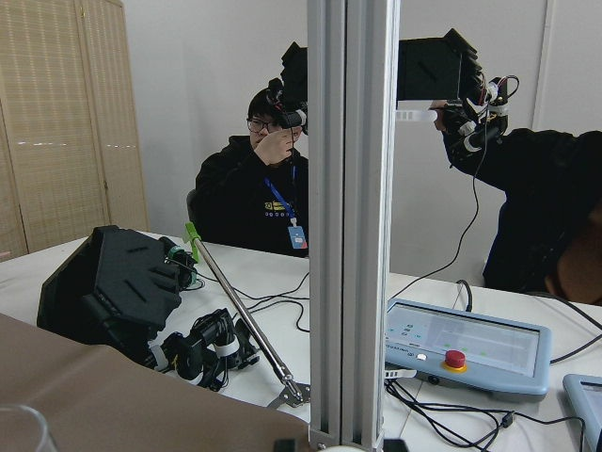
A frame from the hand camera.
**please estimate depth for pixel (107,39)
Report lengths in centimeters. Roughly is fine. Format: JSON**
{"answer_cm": 214}

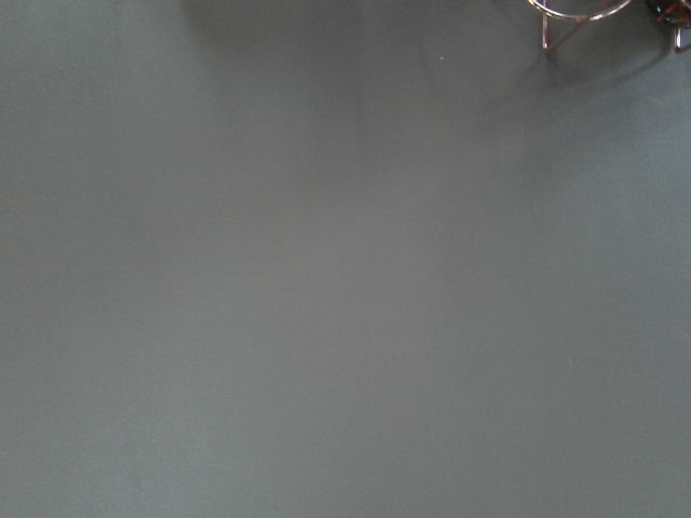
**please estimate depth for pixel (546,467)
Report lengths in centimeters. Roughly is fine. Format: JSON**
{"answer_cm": 37}

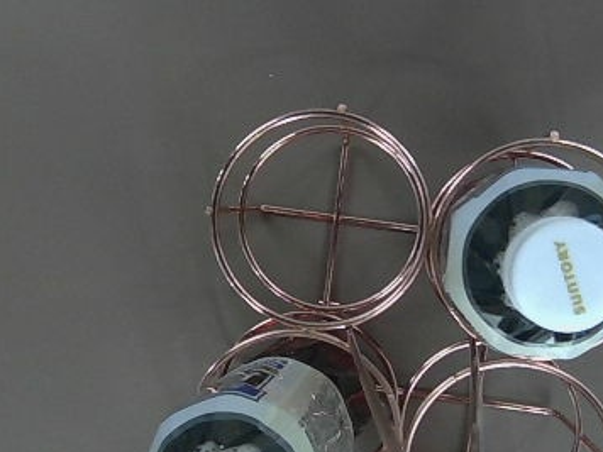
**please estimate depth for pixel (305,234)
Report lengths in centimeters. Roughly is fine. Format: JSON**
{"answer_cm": 43}

